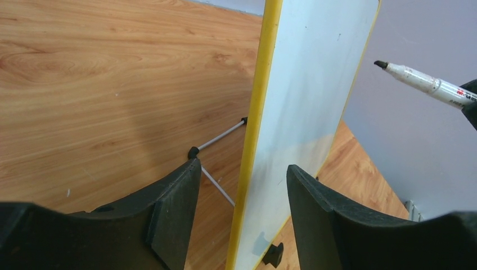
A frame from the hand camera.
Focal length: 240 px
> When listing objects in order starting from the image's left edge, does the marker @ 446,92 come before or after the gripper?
After
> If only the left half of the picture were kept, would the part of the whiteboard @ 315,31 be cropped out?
Yes
